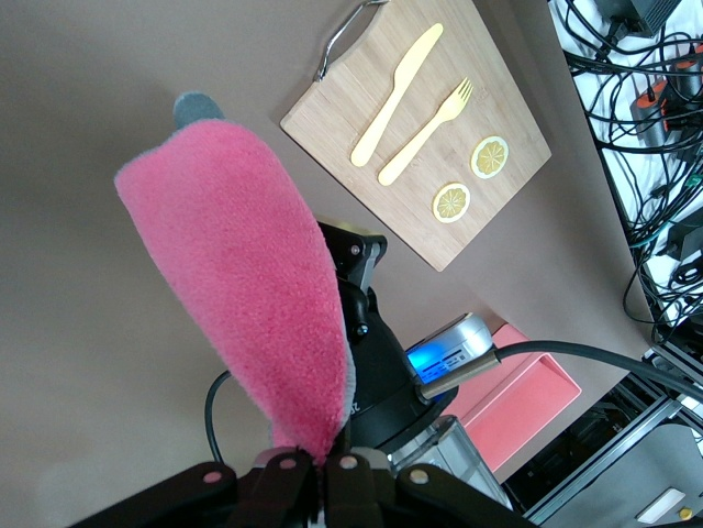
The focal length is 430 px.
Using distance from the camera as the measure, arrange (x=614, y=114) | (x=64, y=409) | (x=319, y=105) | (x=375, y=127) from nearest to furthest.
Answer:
(x=319, y=105), (x=375, y=127), (x=64, y=409), (x=614, y=114)

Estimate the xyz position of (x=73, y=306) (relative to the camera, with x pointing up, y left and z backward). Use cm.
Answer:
(-4.1, 30.9, -46.3)

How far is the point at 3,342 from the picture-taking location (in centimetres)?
45.4

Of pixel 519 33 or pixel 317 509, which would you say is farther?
pixel 519 33

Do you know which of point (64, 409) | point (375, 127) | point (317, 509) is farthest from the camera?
point (64, 409)

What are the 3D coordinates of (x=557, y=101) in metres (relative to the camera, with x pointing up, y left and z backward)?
(0.227, -0.275, -0.575)

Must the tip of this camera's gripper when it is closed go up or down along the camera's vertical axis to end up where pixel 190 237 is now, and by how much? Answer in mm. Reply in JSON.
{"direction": "up", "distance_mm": 73}

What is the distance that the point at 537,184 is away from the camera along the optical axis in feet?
2.10

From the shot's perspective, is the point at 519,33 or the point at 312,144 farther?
the point at 519,33

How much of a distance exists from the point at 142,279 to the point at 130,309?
0.04 metres

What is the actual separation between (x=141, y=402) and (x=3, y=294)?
216mm

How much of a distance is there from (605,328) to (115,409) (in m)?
0.97

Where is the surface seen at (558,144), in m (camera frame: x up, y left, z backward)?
(0.181, -0.297, -0.617)

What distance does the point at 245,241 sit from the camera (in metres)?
0.14

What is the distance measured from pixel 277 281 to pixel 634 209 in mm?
844

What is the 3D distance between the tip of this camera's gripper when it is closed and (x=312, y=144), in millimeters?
357

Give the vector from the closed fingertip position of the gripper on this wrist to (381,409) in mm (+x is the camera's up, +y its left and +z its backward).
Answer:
(-15, -25, -69)

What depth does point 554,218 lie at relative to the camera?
2.285 feet

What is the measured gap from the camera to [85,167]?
0.40 metres

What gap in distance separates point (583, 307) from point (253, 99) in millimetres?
776

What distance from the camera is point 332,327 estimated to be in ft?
0.44

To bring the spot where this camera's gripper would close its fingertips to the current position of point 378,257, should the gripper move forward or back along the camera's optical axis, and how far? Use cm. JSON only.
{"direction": "forward", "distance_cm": 8.5}

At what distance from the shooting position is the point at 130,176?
15.3 centimetres

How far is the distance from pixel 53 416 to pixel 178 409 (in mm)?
146

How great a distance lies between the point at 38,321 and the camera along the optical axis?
1.499 feet

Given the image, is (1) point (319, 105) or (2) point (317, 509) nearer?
(2) point (317, 509)

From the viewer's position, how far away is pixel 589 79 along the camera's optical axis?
581 millimetres
